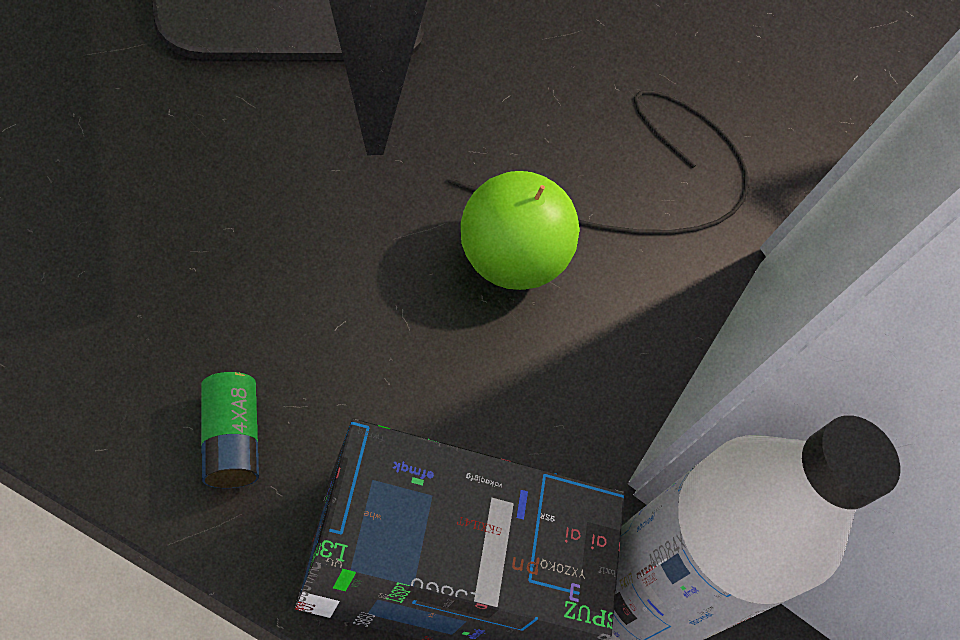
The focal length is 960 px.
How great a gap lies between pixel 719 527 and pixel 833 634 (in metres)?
0.187

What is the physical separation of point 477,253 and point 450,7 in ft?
0.753

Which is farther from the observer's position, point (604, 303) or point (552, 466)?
point (604, 303)

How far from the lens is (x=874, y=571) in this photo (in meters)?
0.448

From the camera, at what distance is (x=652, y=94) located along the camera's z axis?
26.73 inches

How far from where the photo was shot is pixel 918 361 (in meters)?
0.351

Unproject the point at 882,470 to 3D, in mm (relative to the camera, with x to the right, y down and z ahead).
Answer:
(138, 52, 331)

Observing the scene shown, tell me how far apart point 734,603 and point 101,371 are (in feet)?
1.030

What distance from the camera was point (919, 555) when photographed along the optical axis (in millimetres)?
423

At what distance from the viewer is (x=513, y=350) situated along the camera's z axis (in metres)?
0.544

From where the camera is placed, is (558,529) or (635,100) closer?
(558,529)

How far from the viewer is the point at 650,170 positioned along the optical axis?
64.3cm

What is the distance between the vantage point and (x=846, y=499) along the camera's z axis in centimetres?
32.9

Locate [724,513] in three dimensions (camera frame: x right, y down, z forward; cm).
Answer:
(9.2, 7.3, 36.4)

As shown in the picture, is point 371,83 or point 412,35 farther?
point 371,83

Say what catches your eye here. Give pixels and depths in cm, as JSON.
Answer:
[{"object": "box", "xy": [460, 544], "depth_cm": 40.0}, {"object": "battery", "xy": [229, 430], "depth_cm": 45.0}]

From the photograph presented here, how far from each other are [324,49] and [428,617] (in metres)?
0.361

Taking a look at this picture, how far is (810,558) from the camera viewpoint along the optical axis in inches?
13.98
